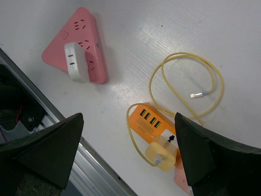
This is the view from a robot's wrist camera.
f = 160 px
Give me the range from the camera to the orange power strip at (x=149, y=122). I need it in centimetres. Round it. 27 cm
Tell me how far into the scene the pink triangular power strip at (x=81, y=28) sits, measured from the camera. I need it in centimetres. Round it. 31 cm
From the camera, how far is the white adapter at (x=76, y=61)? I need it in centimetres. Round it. 25 cm
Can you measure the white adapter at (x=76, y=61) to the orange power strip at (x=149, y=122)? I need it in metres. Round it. 0.15 m
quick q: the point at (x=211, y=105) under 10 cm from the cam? No
